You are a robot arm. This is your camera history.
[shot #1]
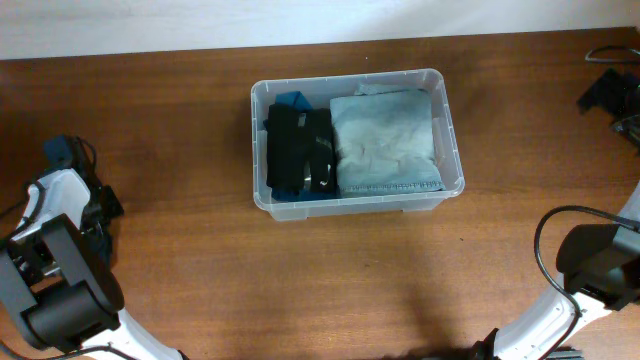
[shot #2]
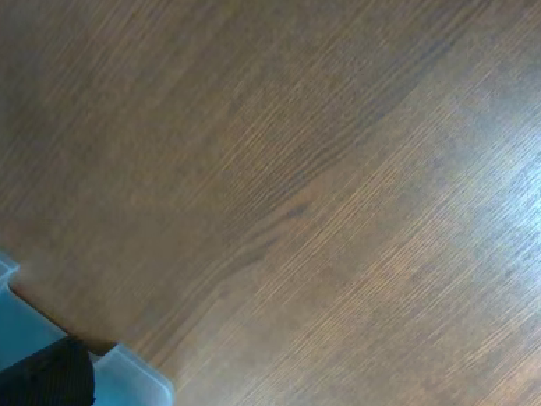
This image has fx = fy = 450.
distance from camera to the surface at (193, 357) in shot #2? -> approx. 38.6 cm
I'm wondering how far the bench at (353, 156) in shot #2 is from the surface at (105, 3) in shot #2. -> approx. 21.2 cm
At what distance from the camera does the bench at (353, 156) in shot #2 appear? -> approx. 33.4 cm
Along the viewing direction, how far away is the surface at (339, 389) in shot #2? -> approx. 37.6 cm
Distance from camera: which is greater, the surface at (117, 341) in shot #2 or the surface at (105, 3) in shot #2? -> the surface at (117, 341) in shot #2
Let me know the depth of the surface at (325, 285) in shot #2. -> approx. 35.8 cm
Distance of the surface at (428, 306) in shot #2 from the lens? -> approx. 35.1 cm
